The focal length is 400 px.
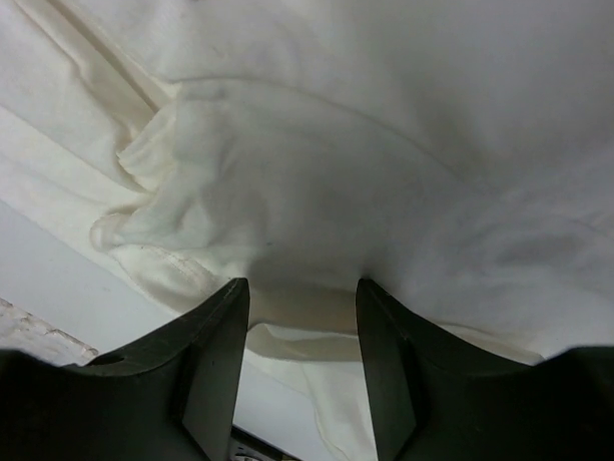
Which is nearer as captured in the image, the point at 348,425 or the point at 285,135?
the point at 285,135

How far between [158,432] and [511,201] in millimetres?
99

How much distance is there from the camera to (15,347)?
0.292 metres

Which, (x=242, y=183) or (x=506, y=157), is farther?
(x=242, y=183)

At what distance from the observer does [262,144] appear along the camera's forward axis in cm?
11.0

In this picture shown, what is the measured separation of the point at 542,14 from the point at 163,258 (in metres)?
0.139

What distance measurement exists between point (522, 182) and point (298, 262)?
0.073 m

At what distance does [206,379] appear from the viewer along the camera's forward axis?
88 mm

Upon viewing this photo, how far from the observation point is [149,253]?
0.505 ft

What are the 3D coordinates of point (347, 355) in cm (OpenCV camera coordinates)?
(1.7, 5.4, 17.0)

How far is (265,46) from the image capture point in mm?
93

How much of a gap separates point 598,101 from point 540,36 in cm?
2.0

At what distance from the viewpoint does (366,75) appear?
0.301 feet

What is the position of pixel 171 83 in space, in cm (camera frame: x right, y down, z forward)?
(-3.6, -3.9, 10.5)

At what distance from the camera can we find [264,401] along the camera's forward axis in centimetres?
27.9

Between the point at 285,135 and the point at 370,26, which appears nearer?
the point at 370,26

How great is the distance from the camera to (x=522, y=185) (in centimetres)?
10.2

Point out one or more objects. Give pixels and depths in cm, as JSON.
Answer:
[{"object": "cloth", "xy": [284, 191], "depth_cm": 11.9}]
